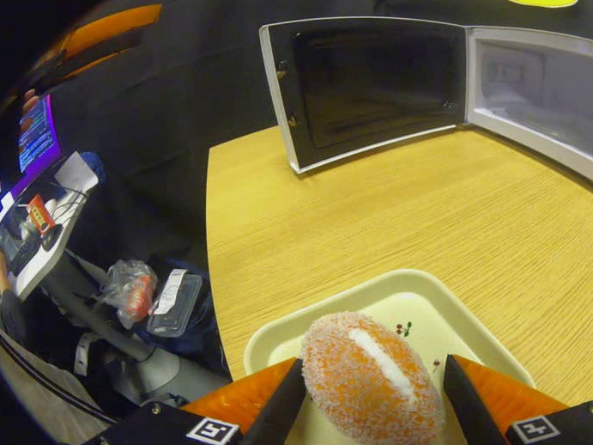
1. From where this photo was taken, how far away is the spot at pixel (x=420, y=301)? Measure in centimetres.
It's about 17.0 centimetres away.
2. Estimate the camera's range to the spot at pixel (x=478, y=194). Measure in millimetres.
244 millimetres, roughly.
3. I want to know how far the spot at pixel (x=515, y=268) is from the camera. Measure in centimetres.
Around 16.0 centimetres.
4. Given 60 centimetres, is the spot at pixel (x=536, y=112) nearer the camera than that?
yes
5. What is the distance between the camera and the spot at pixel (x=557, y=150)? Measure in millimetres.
Somewhere near 230 millimetres.
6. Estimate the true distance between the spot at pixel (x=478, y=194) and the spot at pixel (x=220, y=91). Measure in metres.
Looks like 1.024 metres.
